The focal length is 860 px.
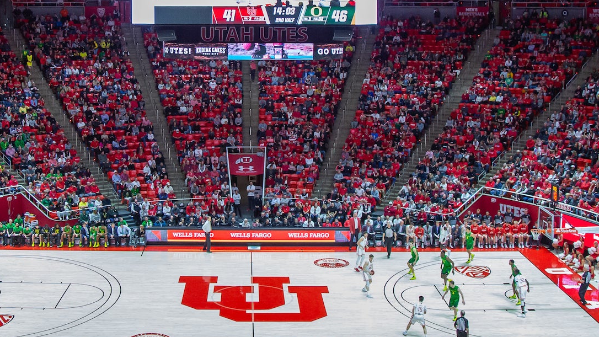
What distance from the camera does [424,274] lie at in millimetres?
29219

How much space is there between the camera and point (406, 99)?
41.6 meters

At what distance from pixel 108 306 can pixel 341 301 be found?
6923 millimetres

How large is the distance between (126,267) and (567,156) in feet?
60.3

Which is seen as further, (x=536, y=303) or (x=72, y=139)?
(x=72, y=139)

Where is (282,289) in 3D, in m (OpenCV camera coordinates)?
(-0.56, 3.78, 27.08)

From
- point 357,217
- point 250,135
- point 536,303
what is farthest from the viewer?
point 250,135

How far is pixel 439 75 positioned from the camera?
4319cm

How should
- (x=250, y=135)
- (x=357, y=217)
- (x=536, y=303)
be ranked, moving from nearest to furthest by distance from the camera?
(x=536, y=303)
(x=357, y=217)
(x=250, y=135)

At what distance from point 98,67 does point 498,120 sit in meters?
19.3

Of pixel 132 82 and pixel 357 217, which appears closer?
pixel 357 217

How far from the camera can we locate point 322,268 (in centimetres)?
2971

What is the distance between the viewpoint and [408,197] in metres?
36.3

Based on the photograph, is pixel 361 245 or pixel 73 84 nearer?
pixel 361 245

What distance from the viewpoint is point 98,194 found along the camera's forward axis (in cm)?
3500

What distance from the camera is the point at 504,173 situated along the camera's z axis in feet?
120

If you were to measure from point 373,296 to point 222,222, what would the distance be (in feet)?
30.7

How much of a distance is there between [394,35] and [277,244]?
18089 millimetres

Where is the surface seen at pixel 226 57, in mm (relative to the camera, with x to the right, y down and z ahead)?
(-2556, -3876, 29601)

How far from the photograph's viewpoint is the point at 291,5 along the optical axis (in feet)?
92.8

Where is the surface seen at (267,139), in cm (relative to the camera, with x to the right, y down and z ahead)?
(-150, -134, 3912)

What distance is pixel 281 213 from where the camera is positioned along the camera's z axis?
1343 inches

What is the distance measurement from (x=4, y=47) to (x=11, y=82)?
3.26m
